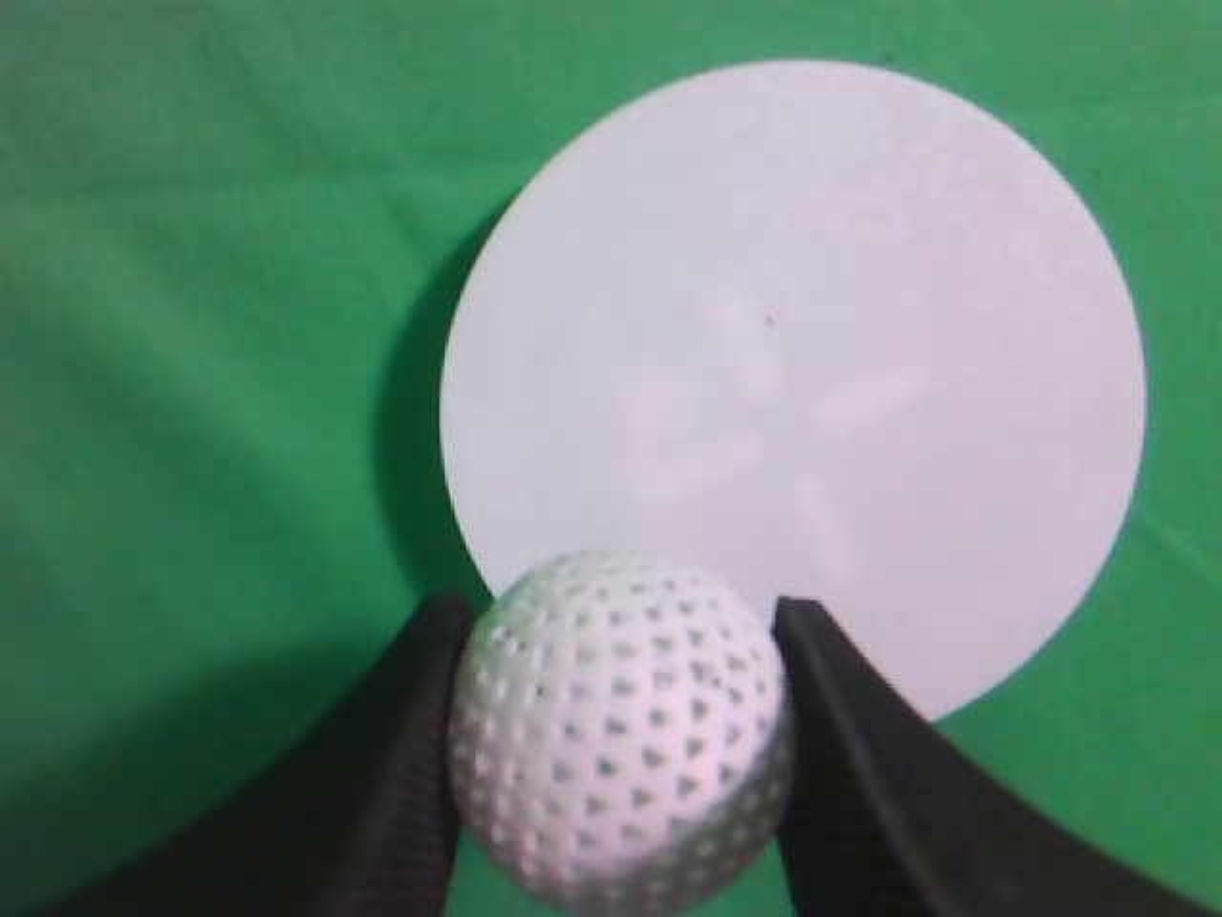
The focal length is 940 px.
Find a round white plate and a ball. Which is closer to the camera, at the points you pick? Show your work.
Round white plate: pixel (795, 335), depth ≈ 16.3 cm
Ball: pixel (621, 721), depth ≈ 8.8 cm
Comparison: 8.8 < 16.3
Closer: ball
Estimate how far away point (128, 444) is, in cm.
19.8
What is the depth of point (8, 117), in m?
0.191
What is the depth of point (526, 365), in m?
0.168
